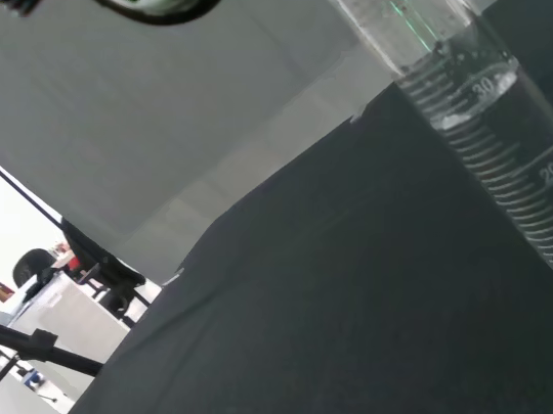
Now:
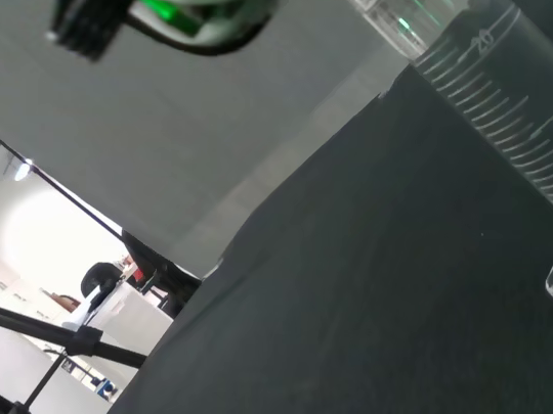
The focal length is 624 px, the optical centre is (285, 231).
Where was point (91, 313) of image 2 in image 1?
[26, 303]
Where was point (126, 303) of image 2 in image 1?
[63, 295]
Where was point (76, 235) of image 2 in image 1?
[10, 219]
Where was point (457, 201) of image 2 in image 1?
[452, 258]
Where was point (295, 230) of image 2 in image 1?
[268, 252]
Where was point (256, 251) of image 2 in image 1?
[224, 268]
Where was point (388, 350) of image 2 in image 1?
[393, 407]
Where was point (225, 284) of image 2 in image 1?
[190, 298]
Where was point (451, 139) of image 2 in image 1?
[438, 187]
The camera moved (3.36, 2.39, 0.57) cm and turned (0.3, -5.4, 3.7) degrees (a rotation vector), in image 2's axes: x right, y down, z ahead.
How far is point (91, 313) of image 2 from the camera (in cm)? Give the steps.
Same point in image 1: (26, 303)
Lens distortion: small
With the camera's turn undone = (26, 303) rotated by (-0.3, 5.4, -3.7) degrees = (97, 318)
Disparity in x = 97 - 91 = 6 px, too small to triangulate
Depth ≈ 293.7 cm
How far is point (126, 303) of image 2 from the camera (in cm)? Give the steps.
Same point in image 1: (63, 295)
Lens distortion: small
With the camera's turn undone = (63, 295) rotated by (-0.3, 5.4, -3.7) degrees = (132, 308)
Disparity in x = 132 - 126 = 6 px, too small to triangulate
Depth ≈ 285.4 cm
